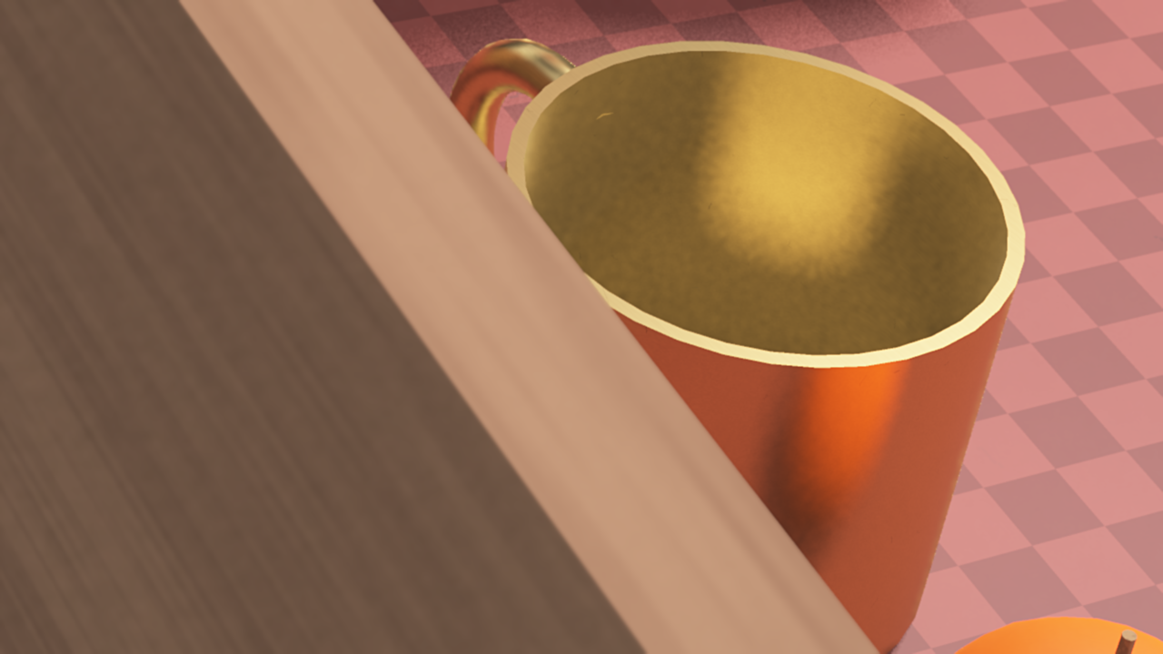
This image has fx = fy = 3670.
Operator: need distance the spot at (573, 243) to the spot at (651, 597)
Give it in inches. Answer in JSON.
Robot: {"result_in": 14.3}
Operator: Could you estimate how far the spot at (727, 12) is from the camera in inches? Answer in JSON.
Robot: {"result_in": 32.5}
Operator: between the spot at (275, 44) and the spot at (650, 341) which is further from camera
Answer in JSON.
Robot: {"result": "spot at (650, 341)"}
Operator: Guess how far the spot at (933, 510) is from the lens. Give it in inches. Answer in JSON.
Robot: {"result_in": 25.7}
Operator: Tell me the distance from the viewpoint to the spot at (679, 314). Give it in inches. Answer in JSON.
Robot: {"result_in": 28.0}
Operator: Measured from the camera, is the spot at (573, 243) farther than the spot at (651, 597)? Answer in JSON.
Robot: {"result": true}
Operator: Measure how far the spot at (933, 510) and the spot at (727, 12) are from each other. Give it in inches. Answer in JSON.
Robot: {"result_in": 8.1}
